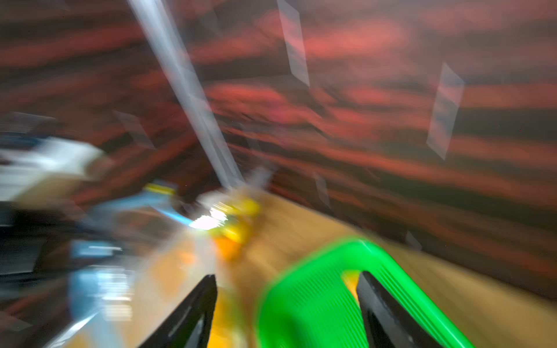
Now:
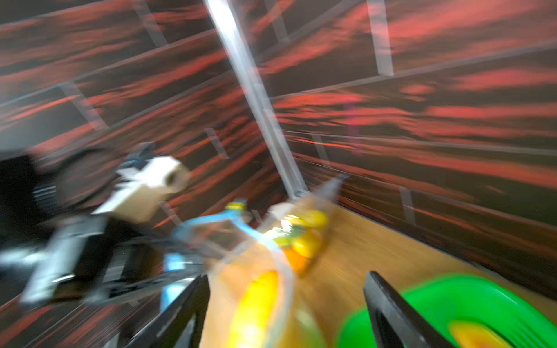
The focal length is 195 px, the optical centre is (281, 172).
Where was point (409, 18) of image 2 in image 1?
[316, 40]
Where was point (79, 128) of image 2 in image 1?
out of view
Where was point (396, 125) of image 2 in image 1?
[311, 125]
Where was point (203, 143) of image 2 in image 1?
[120, 129]
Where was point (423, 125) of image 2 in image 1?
[329, 126]
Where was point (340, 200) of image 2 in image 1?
[272, 189]
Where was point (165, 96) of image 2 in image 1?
[61, 68]
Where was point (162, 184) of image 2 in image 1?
moved
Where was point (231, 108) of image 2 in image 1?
[156, 92]
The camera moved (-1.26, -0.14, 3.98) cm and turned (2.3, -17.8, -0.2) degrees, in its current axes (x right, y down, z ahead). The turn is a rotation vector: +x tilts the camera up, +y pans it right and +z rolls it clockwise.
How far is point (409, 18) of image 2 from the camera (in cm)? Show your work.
Match in image 1: (316, 40)
Lens distortion: small, but non-square pixels can throw off triangulation
Depth by eye ~ 25.5 cm
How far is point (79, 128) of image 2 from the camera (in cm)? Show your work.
Match in image 1: out of view, so can't triangulate
Depth by eye ~ 47.3 cm
